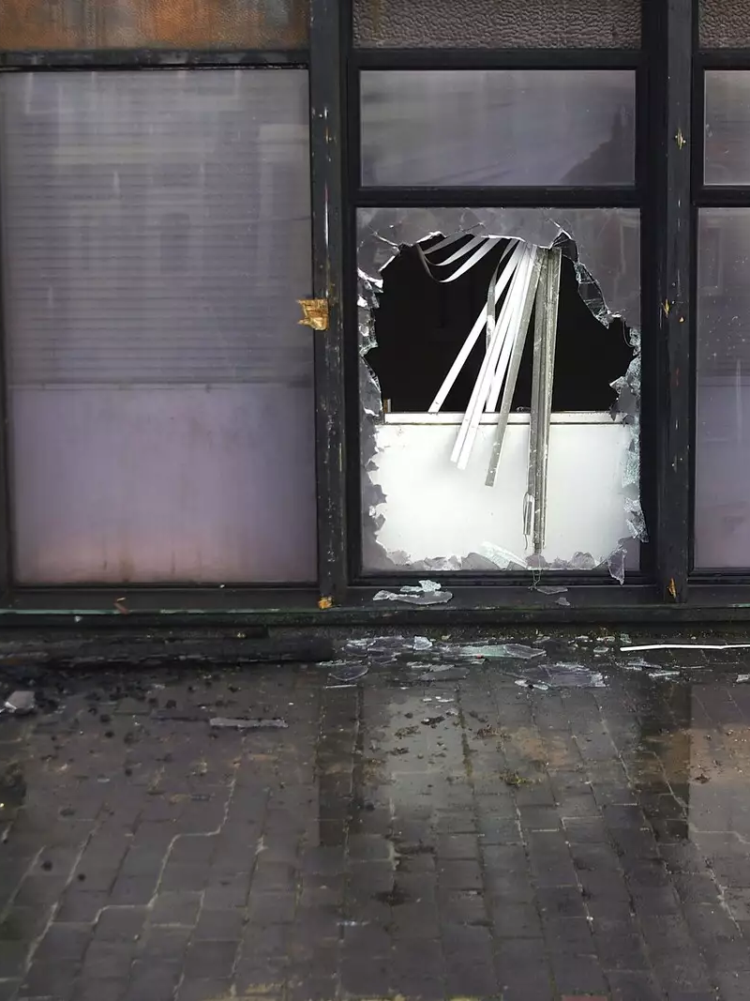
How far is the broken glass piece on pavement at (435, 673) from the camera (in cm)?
677.3
